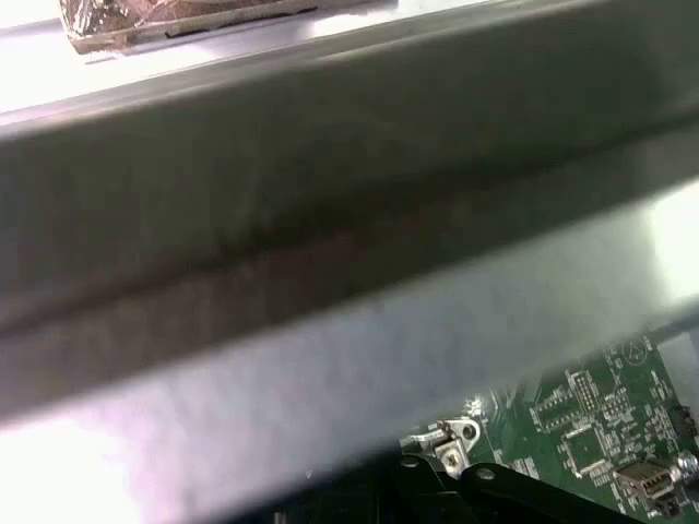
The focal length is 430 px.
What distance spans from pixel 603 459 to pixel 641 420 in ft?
0.082

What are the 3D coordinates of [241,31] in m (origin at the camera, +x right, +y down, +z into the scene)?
(-0.053, -0.116, 0.211)

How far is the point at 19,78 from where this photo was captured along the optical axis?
189 mm

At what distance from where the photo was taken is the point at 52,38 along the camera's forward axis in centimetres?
19.4

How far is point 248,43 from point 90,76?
74mm

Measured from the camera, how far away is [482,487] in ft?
0.437

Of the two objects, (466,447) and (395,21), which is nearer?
(466,447)

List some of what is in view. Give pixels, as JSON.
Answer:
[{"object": "case wall", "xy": [329, 218]}]

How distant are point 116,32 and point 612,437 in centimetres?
28.1

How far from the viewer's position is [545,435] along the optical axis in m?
0.178

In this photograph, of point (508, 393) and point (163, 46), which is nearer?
point (508, 393)

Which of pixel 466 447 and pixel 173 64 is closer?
pixel 466 447

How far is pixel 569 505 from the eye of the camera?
0.367 feet

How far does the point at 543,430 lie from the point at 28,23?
0.942ft

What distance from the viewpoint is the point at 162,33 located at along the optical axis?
0.658 feet

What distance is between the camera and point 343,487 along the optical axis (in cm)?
12.9

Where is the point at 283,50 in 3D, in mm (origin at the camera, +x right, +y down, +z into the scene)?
(-33, -107, 212)

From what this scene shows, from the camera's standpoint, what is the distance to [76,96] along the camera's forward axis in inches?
7.57
